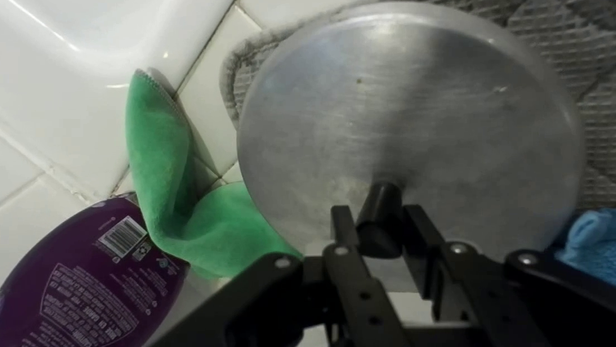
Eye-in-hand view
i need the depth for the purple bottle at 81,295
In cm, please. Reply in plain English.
About 26.0 cm from the camera.

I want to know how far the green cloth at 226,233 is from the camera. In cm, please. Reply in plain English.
It's roughly 25.2 cm from the lens.

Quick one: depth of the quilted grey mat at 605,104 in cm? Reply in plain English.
Around 16.1 cm.

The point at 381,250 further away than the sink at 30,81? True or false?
false

